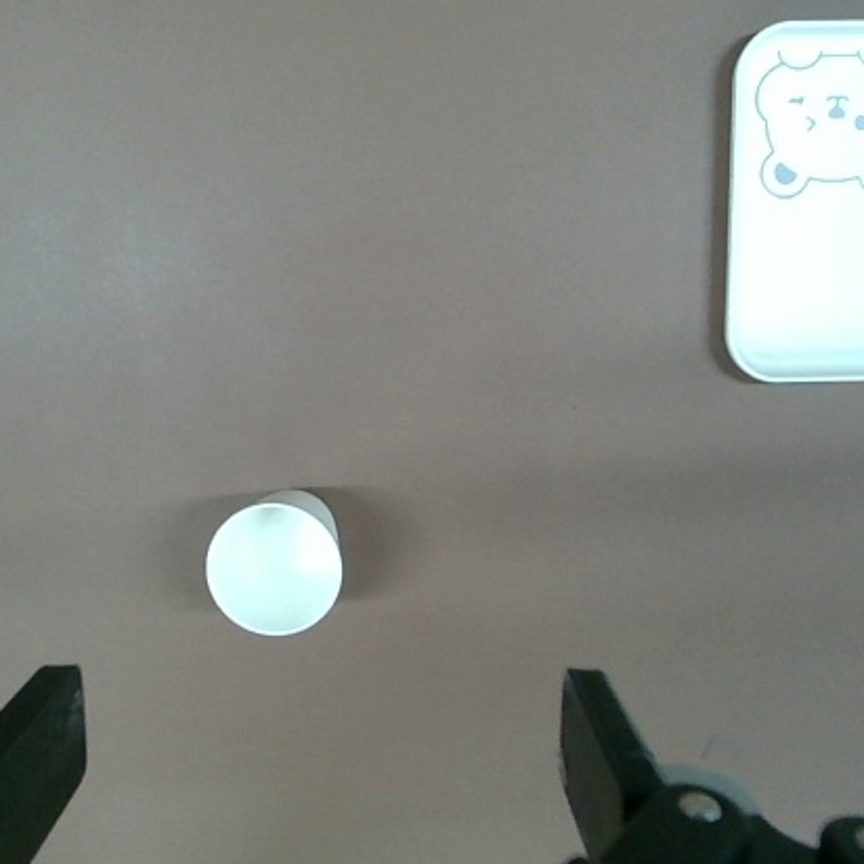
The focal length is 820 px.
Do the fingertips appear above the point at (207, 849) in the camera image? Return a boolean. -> True.
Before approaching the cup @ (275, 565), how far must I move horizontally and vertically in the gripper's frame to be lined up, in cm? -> Move the gripper 4.6 centimeters to the left and 5.5 centimeters down.
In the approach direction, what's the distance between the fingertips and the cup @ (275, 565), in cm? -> Still 29.5 centimeters.
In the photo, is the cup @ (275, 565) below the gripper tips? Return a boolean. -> False.
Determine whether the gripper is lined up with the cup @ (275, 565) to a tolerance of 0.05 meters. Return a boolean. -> False
